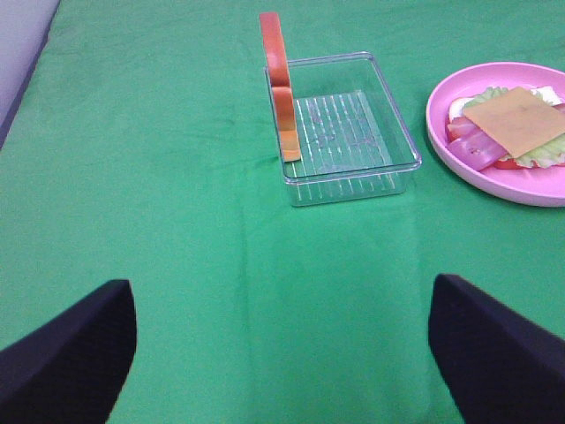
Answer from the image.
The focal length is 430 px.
Answer: to be horizontally centred in the photo, the plate seen at column 538, row 187 moves left.
In image terms, the vertical direction the plate seen at column 538, row 187 must move to reach the cheese seen at column 516, row 118 is up.
